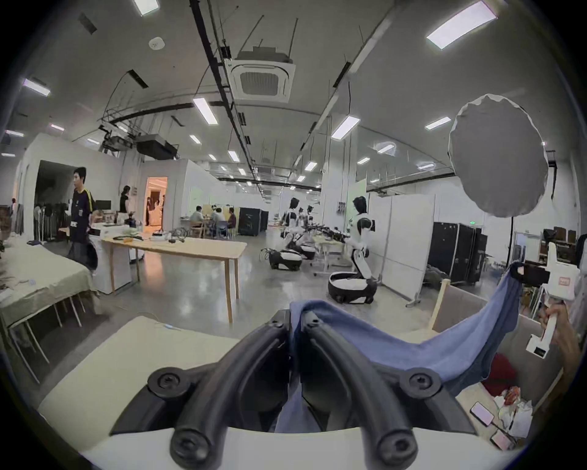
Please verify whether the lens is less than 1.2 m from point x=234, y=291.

nope

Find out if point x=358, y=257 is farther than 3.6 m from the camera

nope

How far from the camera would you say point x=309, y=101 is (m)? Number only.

4.59

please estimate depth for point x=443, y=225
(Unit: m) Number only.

3.06

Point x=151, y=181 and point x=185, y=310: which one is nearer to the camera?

point x=185, y=310

